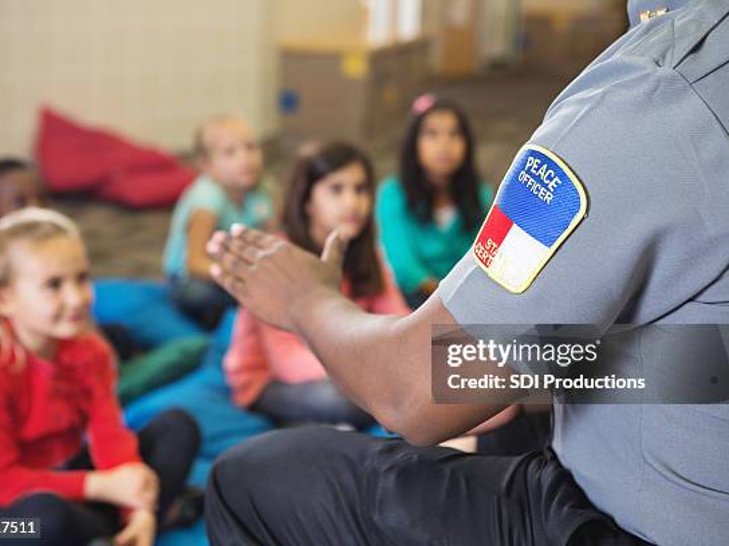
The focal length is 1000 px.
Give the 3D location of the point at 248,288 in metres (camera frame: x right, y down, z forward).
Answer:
(-0.12, 0.02, 1.05)

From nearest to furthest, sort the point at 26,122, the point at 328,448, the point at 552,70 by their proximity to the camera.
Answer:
the point at 328,448 → the point at 26,122 → the point at 552,70

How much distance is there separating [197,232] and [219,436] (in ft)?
2.90

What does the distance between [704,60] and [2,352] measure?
111 centimetres

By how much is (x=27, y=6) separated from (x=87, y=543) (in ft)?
10.1

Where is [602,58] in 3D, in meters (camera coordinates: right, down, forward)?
(0.20, -0.18, 0.85)

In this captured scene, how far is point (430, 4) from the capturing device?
310 inches

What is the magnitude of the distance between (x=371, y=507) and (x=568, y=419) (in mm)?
221

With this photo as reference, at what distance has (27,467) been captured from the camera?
1.48 metres

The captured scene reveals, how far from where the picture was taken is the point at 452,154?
262 centimetres

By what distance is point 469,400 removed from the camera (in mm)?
857

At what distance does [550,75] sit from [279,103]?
2.18 metres

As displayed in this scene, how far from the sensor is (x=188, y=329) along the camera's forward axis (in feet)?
8.00

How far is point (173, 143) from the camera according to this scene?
4732 mm

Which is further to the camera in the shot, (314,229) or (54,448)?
(314,229)

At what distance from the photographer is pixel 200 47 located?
4.76 meters

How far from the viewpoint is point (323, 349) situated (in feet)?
3.14

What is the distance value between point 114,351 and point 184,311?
0.31 meters

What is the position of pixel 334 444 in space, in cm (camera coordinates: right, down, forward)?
(-3, 19, 108)

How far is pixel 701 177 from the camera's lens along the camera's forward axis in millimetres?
752

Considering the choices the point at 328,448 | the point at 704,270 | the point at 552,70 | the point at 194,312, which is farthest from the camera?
the point at 552,70

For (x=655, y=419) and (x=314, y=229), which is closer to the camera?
(x=655, y=419)

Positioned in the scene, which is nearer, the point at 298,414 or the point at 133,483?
the point at 133,483
